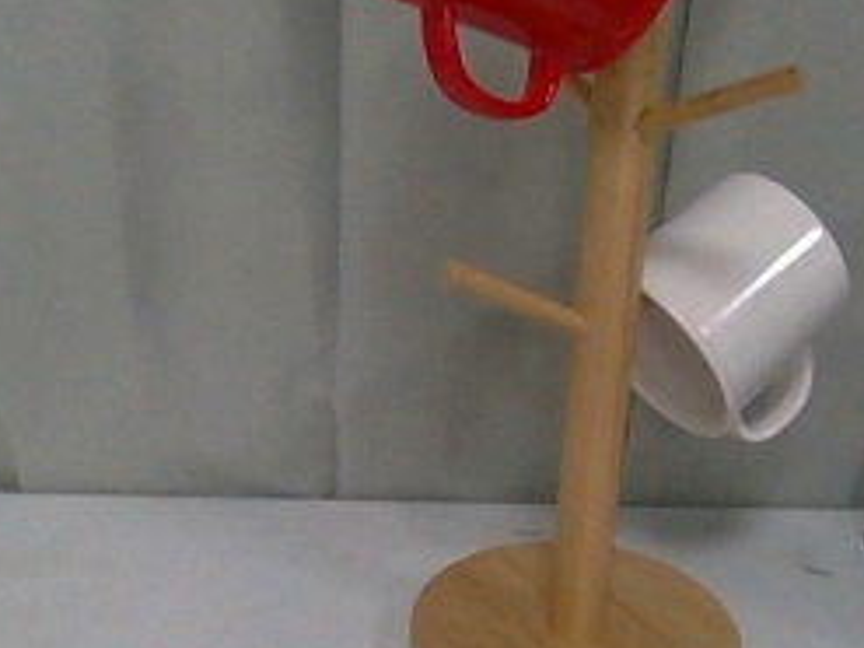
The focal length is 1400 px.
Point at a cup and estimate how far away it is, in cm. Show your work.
Location: (746, 274)
Endpoints: (685, 429), (778, 187)
Apparent size = √((778 − 685)² + (429 − 187)²) = 259 px
Physical size ≈ 9.0 cm
Depth = focal length × physical size / apparent size = 1400 × 9.0 / 259 = 48.6 cm
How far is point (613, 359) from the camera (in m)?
0.466
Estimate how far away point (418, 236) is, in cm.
54.0
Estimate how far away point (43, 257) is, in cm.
54.8
